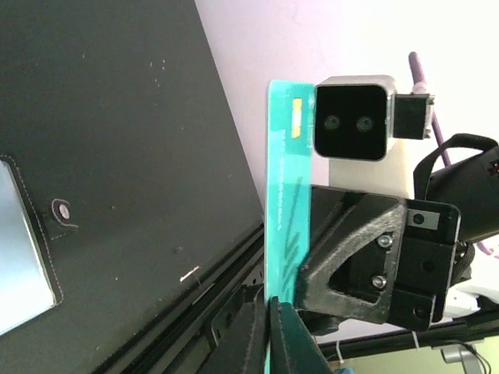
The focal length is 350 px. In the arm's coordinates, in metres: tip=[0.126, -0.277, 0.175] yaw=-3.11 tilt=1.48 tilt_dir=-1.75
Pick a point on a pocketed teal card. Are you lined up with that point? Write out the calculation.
Pocketed teal card: at (294, 223)
Where the gripper would land if it went straight down: (267, 319)
Gap right in the image ≈ 0.000 m
Gap up in the image ≈ 0.035 m
Image right, in the arm's axes = (cos(yaw), sin(yaw)) = (cos(-3.11), sin(-3.11)) = (-1.000, -0.032)
Image up, in the arm's axes = (-sin(yaw), cos(yaw)) = (0.032, -1.000)
Move = gap right × image right + gap up × image up = 0.000 × (-1.000, -0.032) + 0.035 × (0.032, -1.000) = (0.001, -0.035) m
Goal = tip + move = (0.126, -0.277) + (0.001, -0.035) = (0.127, -0.312) m
Distance to move = √(0.001² + (-0.035)²) = 0.035 m
Lined up (within 0.02 m)? 0.035 ≥ 0.02, so no
